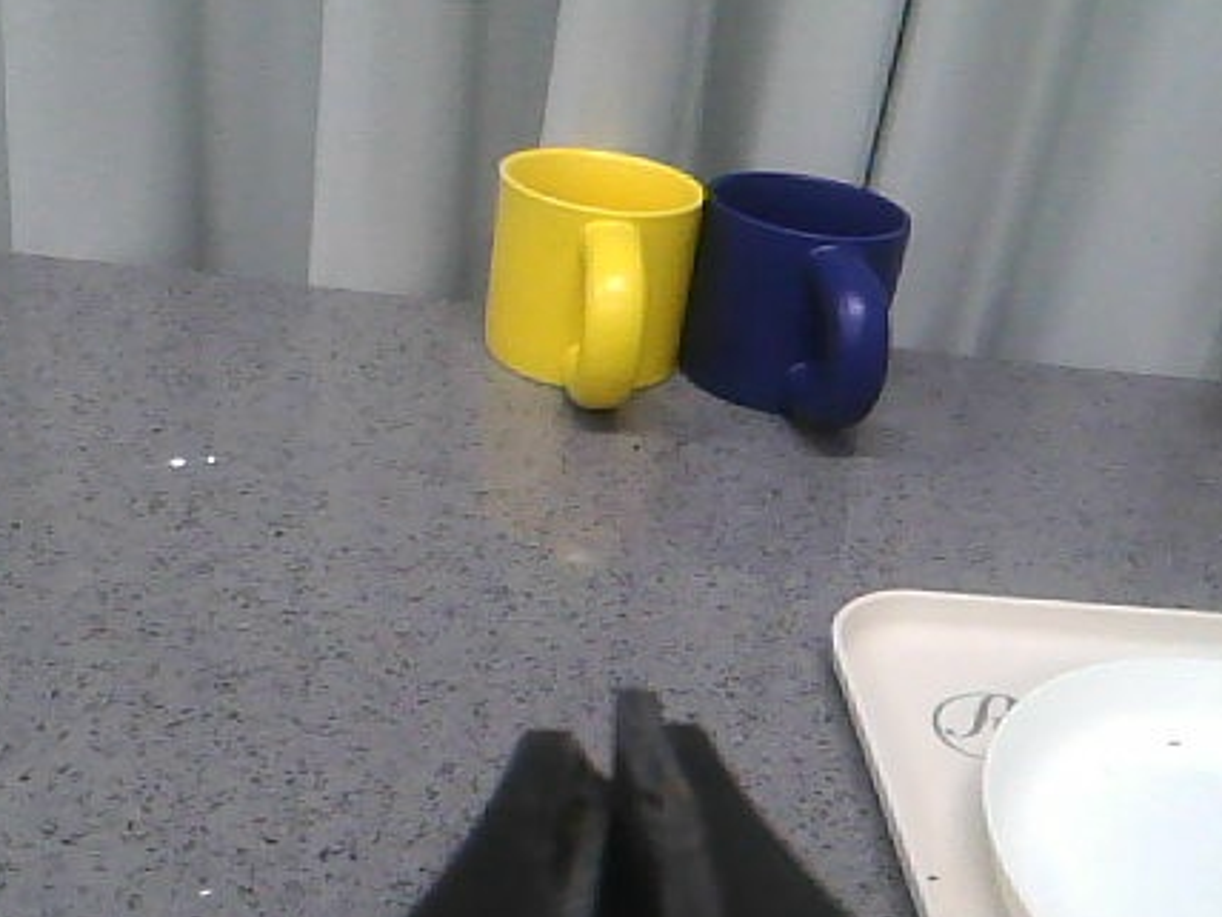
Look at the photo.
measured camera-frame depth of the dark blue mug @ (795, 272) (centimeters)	57.0
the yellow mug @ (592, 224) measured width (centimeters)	8.4
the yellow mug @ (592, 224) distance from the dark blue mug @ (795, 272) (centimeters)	8.5
